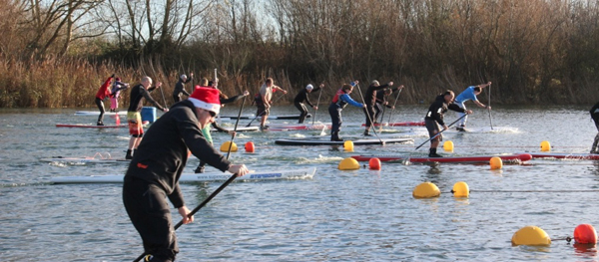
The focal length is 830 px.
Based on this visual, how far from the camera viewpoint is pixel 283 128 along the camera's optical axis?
27641 mm

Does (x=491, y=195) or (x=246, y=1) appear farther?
(x=246, y=1)

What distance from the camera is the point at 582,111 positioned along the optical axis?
39.3 meters

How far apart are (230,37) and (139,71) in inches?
363

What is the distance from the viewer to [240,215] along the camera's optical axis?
11.1m

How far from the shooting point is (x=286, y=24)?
5522 cm

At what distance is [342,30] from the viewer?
171 ft

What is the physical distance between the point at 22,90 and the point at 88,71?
3.21m

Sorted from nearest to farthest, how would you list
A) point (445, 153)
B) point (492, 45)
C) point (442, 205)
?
1. point (442, 205)
2. point (445, 153)
3. point (492, 45)

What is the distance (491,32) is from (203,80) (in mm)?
31511

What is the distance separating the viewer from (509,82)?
159ft

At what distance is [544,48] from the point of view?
47812 mm

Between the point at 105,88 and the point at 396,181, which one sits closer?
the point at 396,181

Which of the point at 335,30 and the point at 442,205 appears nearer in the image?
the point at 442,205

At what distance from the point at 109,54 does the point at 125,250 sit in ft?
157

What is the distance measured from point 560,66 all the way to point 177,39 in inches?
980

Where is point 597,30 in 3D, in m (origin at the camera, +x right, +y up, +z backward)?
(17.12, 5.79, -47.75)

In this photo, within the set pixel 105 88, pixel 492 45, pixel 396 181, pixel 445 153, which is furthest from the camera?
pixel 492 45

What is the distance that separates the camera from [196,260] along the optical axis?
8664 millimetres

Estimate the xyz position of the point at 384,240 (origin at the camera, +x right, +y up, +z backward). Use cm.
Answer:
(98, -126, -952)

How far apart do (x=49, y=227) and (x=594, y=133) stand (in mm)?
19601

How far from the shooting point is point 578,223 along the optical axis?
10.4 meters

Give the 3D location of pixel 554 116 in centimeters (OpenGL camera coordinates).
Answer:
(1087, 64, -3541)
